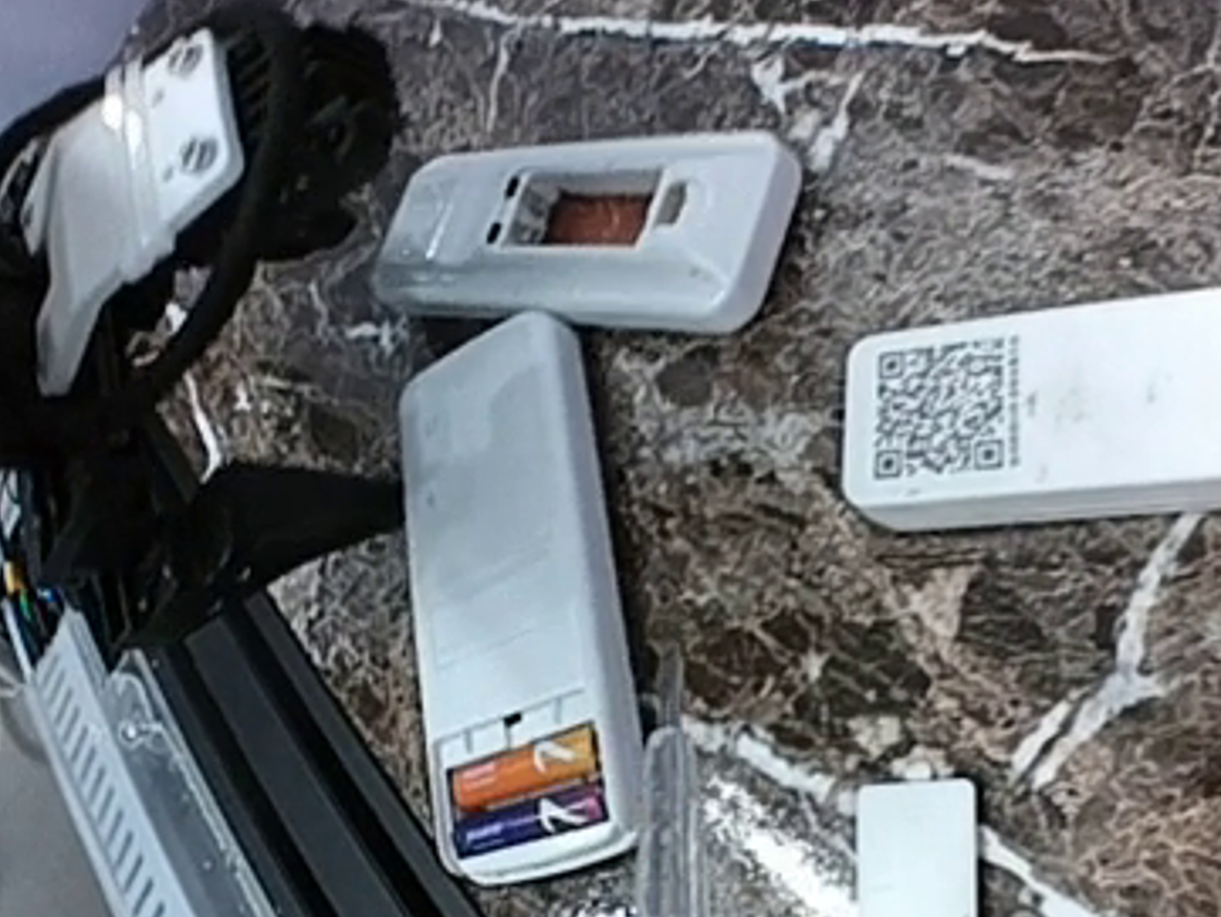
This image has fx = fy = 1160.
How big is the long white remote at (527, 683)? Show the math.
Real span ≈ 13.3 cm
Endpoints: (491, 330), (547, 876)
Span in the image = √((547 − 491)² + (876 − 330)²) = 549 px
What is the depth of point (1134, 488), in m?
0.185
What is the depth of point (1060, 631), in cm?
20.6
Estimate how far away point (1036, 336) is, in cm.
19.7
